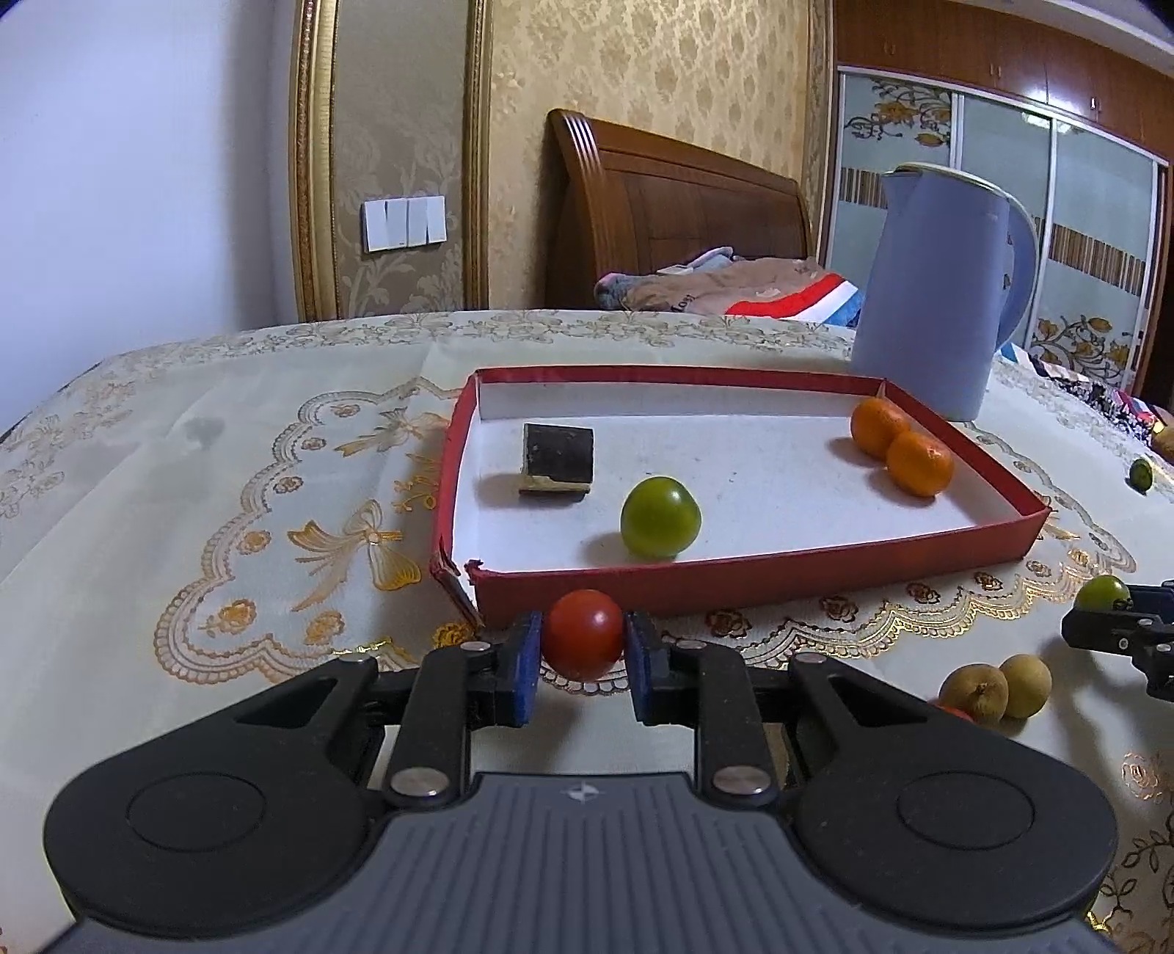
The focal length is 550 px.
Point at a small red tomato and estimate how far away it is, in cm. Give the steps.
Position in the image: (585, 624)
Endpoints: (582, 590), (582, 681)
Apparent size = 681 − 590 = 91 px
Actual size ≈ 2.4 cm
Depth = focal length × actual size ÷ apparent size = 550 × 2.4 ÷ 91 = 14.5 cm
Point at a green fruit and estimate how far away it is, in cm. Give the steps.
Position in the image: (658, 518)
Endpoints: (625, 543), (690, 495)
Apparent size = √((690 − 625)² + (543 − 495)²) = 81 px
Actual size ≈ 3.4 cm
Depth = focal length × actual size ÷ apparent size = 550 × 3.4 ÷ 81 = 23.1 cm
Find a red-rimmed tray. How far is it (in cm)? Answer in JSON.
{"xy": [800, 514], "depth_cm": 27.7}
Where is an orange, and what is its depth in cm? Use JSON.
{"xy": [919, 461], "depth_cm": 28.9}
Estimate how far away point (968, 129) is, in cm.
225.2
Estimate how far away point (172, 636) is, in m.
0.178
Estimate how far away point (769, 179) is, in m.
1.972
